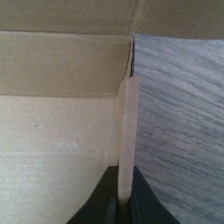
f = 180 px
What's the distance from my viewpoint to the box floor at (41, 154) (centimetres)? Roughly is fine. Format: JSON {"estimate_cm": 12}
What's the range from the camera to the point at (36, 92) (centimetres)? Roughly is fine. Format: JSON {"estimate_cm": 12}
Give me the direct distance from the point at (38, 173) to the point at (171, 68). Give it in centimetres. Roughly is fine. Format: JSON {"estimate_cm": 13}
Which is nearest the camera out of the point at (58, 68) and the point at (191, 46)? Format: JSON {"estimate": "point at (58, 68)"}
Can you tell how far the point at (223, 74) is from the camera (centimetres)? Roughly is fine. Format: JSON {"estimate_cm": 15}
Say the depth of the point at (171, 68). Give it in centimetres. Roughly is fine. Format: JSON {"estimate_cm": 15}
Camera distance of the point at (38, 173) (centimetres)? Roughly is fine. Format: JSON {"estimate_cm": 12}
